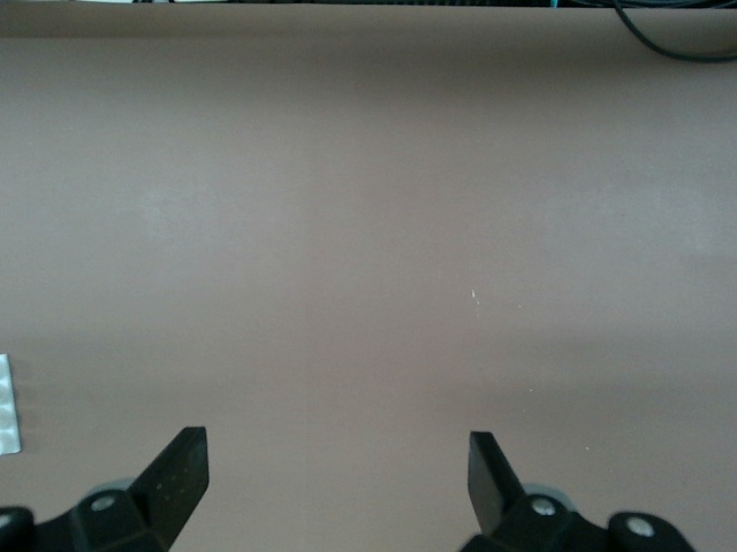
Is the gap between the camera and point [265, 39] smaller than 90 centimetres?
Yes.

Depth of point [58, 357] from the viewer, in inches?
Around 22.2 inches.

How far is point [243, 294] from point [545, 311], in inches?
Straight line: 14.7 inches.

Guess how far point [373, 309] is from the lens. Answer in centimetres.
Depth: 55.0 centimetres.

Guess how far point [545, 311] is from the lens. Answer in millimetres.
Roughly 545 millimetres.

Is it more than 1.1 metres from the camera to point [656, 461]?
No.

